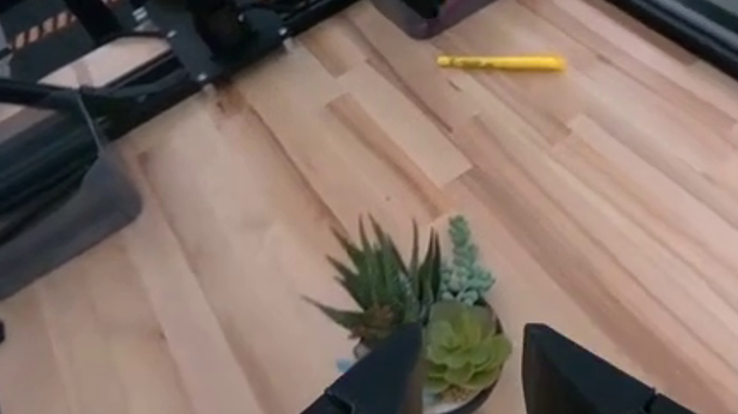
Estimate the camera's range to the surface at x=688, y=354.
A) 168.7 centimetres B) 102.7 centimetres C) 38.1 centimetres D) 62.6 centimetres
C)
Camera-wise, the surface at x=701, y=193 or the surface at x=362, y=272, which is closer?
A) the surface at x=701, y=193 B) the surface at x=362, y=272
B)
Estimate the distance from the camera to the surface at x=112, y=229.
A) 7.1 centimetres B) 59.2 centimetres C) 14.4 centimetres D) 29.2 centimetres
B)
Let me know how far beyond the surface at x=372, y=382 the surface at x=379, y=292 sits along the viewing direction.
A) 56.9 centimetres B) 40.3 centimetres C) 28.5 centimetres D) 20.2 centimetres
C)
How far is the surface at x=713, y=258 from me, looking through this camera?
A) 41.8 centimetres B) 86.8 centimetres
A)
